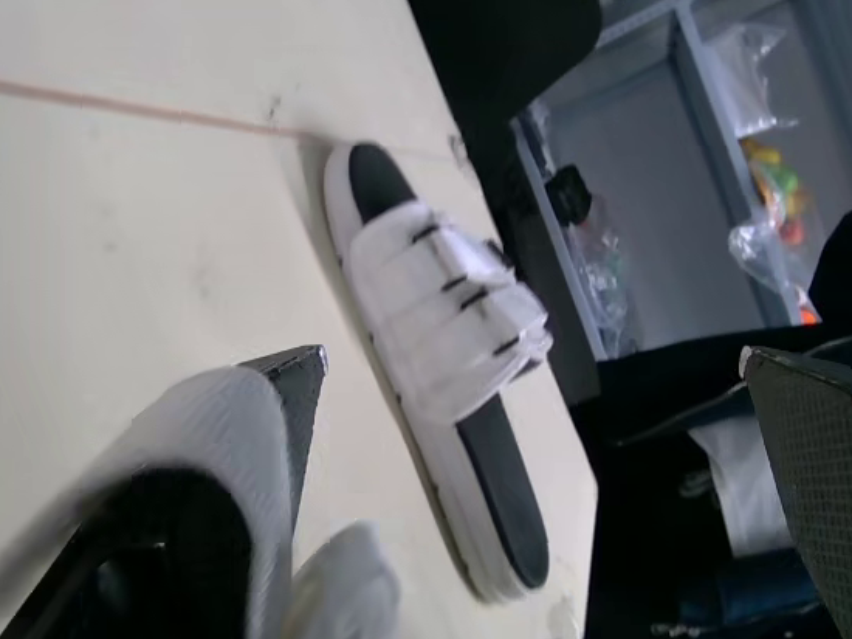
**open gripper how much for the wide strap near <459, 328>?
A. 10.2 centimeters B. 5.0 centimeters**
A

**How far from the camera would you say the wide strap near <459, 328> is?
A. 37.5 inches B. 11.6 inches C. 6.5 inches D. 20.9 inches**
B

